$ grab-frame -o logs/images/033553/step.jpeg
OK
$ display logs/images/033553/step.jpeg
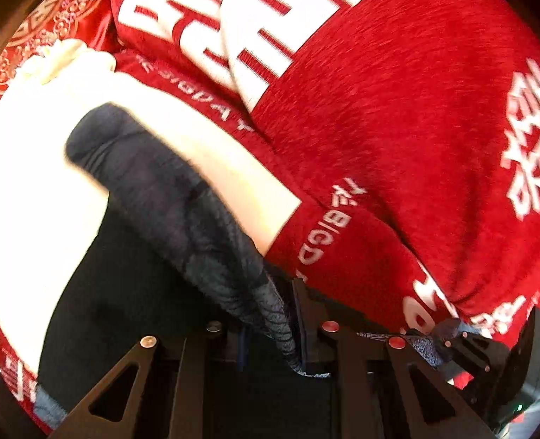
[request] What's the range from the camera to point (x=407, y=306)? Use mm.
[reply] 282
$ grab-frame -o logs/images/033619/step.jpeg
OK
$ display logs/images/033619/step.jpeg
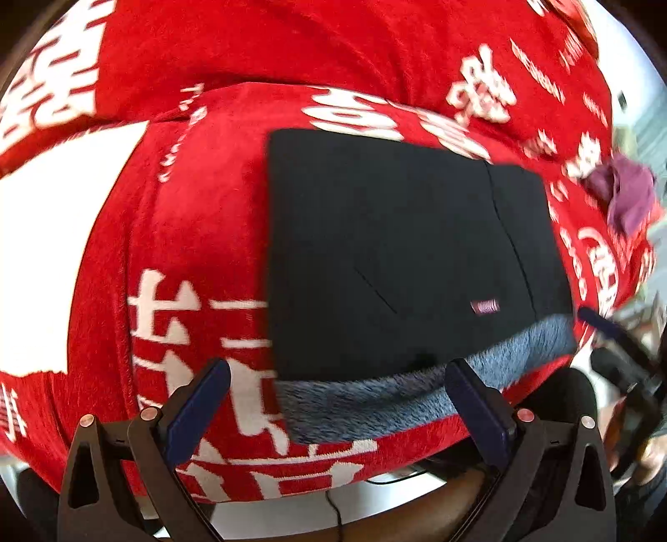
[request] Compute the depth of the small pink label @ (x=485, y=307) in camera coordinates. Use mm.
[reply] 131
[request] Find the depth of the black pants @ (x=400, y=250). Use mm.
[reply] 137
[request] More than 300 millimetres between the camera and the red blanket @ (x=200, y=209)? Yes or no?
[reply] no
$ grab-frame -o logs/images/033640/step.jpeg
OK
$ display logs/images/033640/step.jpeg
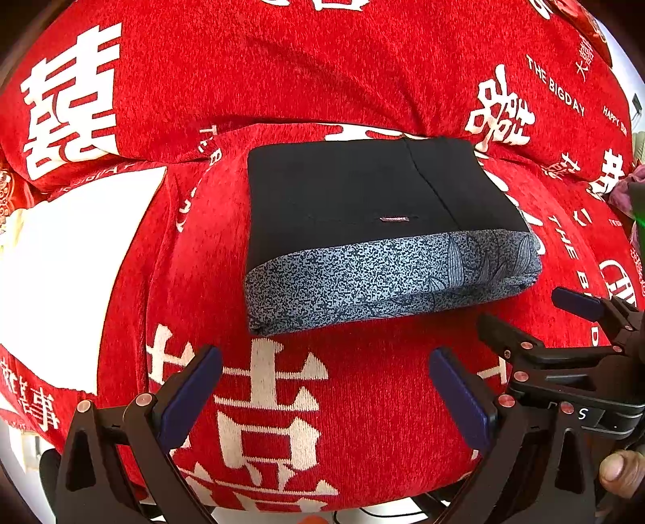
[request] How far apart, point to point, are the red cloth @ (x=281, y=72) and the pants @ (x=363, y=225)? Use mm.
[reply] 301
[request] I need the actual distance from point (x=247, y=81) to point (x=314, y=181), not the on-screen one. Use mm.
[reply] 255
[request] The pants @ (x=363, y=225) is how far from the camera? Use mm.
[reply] 168
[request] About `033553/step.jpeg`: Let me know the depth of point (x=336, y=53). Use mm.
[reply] 181
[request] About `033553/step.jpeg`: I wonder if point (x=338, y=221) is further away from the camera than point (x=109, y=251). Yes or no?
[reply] yes
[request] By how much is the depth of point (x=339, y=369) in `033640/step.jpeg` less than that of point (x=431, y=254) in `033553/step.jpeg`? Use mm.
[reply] 102
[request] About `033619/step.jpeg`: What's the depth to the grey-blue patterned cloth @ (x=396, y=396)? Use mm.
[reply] 112
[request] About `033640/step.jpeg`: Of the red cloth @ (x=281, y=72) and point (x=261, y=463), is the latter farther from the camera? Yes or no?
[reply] no
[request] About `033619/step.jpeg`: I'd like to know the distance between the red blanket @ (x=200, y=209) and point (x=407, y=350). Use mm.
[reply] 197
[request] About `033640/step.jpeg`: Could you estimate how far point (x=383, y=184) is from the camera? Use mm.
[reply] 200
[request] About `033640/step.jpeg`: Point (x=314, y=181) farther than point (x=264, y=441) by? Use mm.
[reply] 43
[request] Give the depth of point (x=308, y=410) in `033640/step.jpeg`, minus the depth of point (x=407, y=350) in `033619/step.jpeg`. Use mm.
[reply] 49
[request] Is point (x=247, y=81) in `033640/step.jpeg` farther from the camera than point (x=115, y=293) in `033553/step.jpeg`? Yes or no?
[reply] yes
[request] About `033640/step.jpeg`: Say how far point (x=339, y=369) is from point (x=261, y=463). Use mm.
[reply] 104
